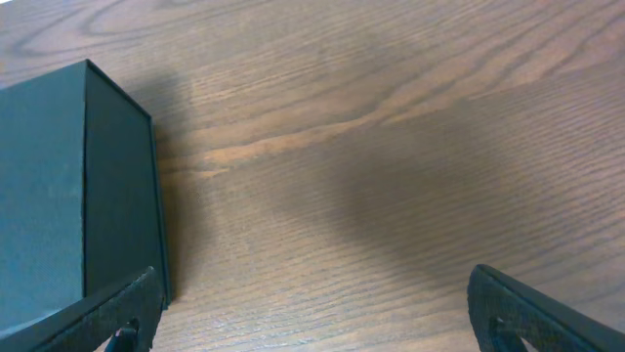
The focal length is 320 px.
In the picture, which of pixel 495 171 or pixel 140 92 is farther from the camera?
pixel 140 92

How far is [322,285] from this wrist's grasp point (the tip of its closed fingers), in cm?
14.3

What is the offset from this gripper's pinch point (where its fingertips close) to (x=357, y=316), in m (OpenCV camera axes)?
(0.034, 0.063, 0.124)

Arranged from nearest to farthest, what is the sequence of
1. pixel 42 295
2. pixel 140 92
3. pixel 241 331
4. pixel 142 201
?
pixel 42 295 < pixel 241 331 < pixel 142 201 < pixel 140 92

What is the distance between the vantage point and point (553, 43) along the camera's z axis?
0.911 feet

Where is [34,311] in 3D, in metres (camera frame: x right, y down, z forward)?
(-0.144, 0.072, 0.164)

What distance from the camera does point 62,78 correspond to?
231 mm

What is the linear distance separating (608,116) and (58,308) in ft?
1.284

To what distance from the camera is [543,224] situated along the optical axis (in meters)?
0.223

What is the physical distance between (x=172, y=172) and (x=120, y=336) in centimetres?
22.2

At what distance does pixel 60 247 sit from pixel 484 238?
0.271m

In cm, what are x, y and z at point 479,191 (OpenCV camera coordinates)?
(12.9, 1.2, 23.8)

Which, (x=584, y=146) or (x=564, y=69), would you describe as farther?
(x=564, y=69)

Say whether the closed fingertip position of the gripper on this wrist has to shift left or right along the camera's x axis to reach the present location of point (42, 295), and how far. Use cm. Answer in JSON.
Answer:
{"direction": "left", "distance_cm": 14.2}

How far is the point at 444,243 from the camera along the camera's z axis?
0.228 m

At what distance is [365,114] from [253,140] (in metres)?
0.103

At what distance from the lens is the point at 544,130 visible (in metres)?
0.249

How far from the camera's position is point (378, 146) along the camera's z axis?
0.266 metres

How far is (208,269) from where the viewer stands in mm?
247

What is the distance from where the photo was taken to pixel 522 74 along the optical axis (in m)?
0.270

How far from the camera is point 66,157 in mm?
202

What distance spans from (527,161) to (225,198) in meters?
0.243

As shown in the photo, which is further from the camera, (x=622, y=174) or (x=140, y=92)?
(x=140, y=92)

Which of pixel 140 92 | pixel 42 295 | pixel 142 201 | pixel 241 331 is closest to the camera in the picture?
pixel 42 295

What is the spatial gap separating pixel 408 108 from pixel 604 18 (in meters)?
0.193

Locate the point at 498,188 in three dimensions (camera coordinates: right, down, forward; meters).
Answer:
(0.142, 0.010, 0.237)

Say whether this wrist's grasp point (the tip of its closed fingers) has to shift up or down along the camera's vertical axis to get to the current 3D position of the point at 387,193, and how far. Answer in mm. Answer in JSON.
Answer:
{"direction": "up", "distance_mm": 20}
